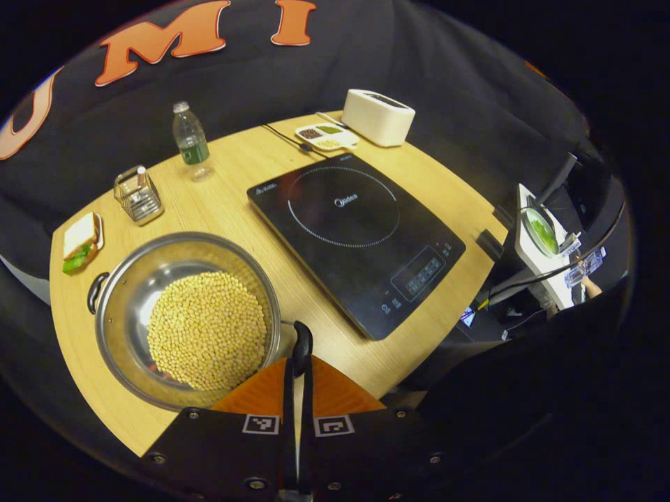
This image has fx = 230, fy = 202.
**Question:** Which object lies further away from the lens, the surface at (326, 381) or the surface at (306, 406)?
(a) the surface at (306, 406)
(b) the surface at (326, 381)
**Answer:** (b) the surface at (326, 381)

**Question:** Depth to the surface at (326, 392), please.
(a) 24.7 cm
(b) 8.6 cm
(c) 14.6 cm
**Answer:** (b) 8.6 cm

**Question:** How far is the surface at (277, 420) from me, looking through this camera?
(a) 5.9 cm
(b) 3.0 cm
**Answer:** (a) 5.9 cm

**Question:** how far away is the surface at (333, 404) from the camera in this shot
(a) 15.0 cm
(b) 7.6 cm
**Answer:** (b) 7.6 cm

**Question:** Find the distance between the surface at (326, 392) and the surface at (277, 420).
(a) 1.7 cm
(b) 0.9 cm
(c) 3.3 cm
**Answer:** (c) 3.3 cm

